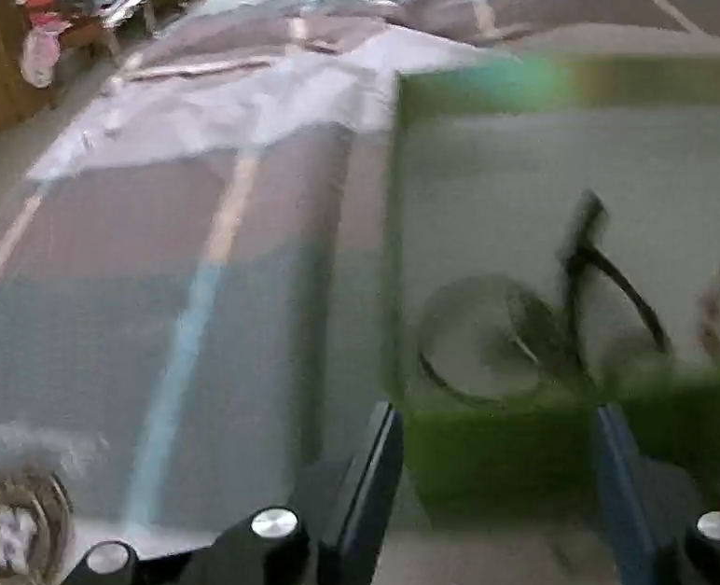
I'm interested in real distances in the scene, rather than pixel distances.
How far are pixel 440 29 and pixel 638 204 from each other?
0.316 meters

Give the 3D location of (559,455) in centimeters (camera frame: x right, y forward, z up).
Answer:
(6.1, 16.8, -5.2)

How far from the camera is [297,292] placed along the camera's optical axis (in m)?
0.293

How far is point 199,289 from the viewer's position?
1.034 ft

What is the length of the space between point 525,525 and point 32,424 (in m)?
0.254

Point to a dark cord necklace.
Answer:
(592,268)

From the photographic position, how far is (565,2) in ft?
1.725

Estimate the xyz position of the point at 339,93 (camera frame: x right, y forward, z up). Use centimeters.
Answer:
(-2.1, 43.7, 15.6)

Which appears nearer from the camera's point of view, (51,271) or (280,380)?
(280,380)

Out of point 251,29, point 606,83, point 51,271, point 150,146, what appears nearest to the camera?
point 606,83

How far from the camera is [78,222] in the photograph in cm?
39.2

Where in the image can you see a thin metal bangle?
[471, 338]

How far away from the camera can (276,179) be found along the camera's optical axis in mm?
370

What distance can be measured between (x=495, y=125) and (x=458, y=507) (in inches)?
8.13

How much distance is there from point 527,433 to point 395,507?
7.6cm

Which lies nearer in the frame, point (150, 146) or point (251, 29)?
point (150, 146)

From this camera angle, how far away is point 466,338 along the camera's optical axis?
9.66 inches

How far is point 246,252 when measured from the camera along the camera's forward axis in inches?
12.84

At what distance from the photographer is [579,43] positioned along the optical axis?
1.419 ft
